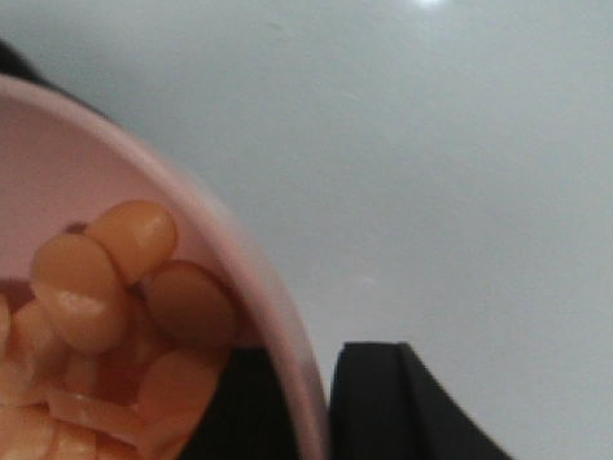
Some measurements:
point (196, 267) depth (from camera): 5.2 in
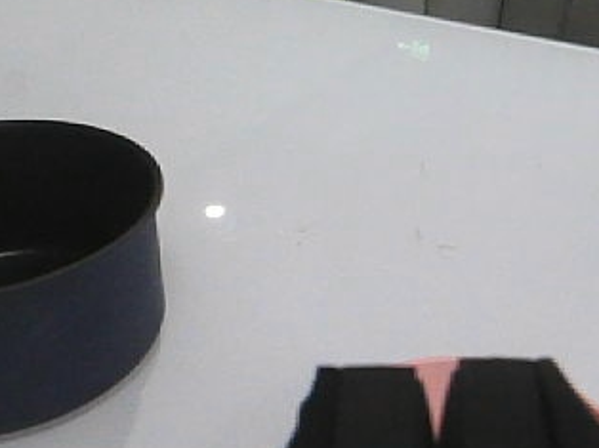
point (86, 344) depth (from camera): 17.3 in
